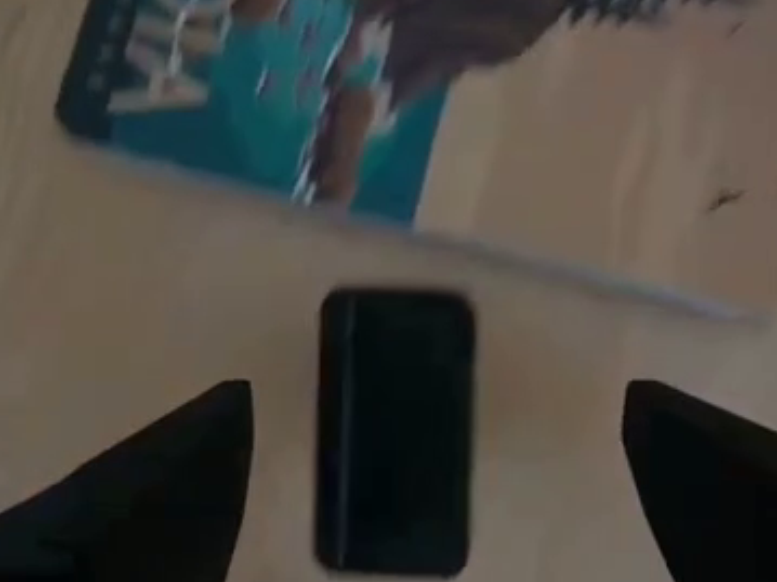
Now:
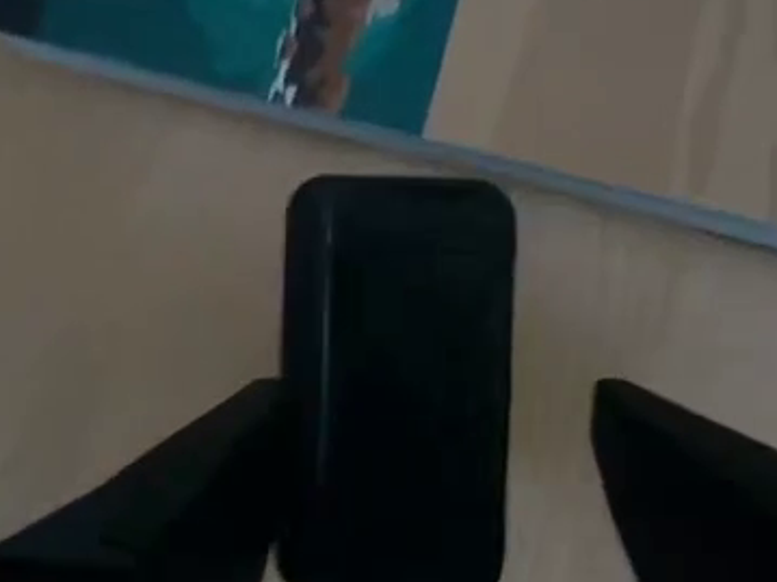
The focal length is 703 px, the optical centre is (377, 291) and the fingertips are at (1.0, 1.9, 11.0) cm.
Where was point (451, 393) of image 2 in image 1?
[435, 436]
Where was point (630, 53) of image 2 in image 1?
[576, 159]
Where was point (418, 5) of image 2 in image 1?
[410, 121]
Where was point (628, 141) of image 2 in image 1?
[574, 229]
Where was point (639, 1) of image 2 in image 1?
[582, 118]
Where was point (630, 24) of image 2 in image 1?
[576, 137]
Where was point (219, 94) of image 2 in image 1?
[255, 192]
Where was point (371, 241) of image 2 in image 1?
[380, 335]
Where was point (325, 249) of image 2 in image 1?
[348, 339]
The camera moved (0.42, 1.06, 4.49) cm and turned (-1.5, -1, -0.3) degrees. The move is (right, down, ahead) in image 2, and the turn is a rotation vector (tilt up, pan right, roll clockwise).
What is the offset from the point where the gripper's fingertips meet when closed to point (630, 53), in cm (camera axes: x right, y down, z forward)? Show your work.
Same point in image 1: (576, 159)
Lens distortion: small
Without the rotation = (576, 159) rotated by (1.5, 1, 0.3) degrees = (591, 140)
Shift in y = 140 - 53 = 87 px
Pixels from centre = 140 - 291 = -151 px
Depth = (focal length · move down - pixels from centre · move ahead) / shift = (703 · 1.06 - (-151) · 4.49) / 87 = (745.18 - (-677.99)) / 87 = 1423.17 / 87 = 16.4 cm
Right of the camera = (x - centre x) · depth / focal length = (630 - 377) · 16.4 / 703 = 5.9 cm
Down from the camera = (y - centre y) · depth / focal length = (53 - 291) · 16.4 / 703 = -5.6 cm
Offset = (right, down, depth) - fingertips = (5.9, -5.6, 16.4) - (1.0, 1.9, 11.0) = (4.9, -7.5, 5.4) cm
Between the fingers? no
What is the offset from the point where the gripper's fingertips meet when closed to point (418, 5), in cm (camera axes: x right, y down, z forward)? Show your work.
Same point in image 1: (410, 121)
Lens distortion: small
Without the rotation = (410, 121) rotated by (1.5, 1, 0.3) degrees = (424, 101)
Shift in y = 101 - 5 = 96 px
Pixels from centre = 101 - 291 = -190 px
Depth = (focal length · move down - pixels from centre · move ahead) / shift = (703 · 1.06 - (-190) · 4.49) / 96 = (745.18 - (-853.1)) / 96 = 1598.28 / 96 = 16.6 cm
Right of the camera = (x - centre x) · depth / focal length = (418 - 377) · 16.6 / 703 = 1.0 cm
Down from the camera = (y - centre y) · depth / focal length = (5 - 291) · 16.6 / 703 = -6.8 cm
Offset = (right, down, depth) - fingertips = (1.0, -6.8, 16.6) - (1.0, 1.9, 11.0) = (0.0, -8.7, 5.6) cm
Between the fingers? no
